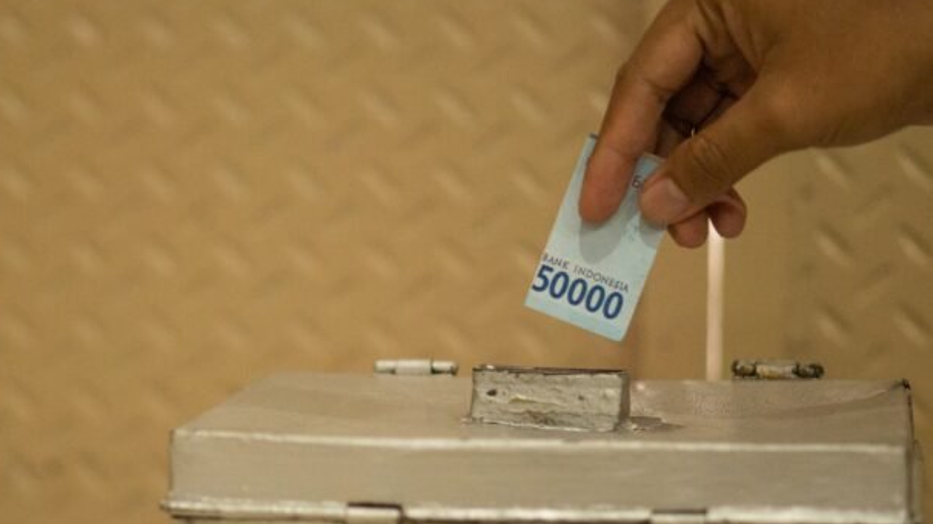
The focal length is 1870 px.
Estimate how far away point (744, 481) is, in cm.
58.4
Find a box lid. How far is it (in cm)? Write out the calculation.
Location: (552, 466)
Edge pixels: (177, 454), (915, 460)
Span in the image = √((915 - 177)² + (460 - 454)²) = 738 px
Real span ≈ 23.6 cm
Depth = focal length × real span / span in the image = 1870 × 23.6 / 738 = 59.8 cm
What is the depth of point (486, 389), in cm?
64.8
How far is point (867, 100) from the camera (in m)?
0.659
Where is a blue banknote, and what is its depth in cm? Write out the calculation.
Location: (597, 258)
Edge pixels: (575, 325), (643, 155)
Span in the image = √((643 - 575)² + (325 - 155)²) = 183 px
Real span ≈ 6.8 cm
Depth = focal length × real span / span in the image = 1870 × 6.8 / 183 = 69.5 cm
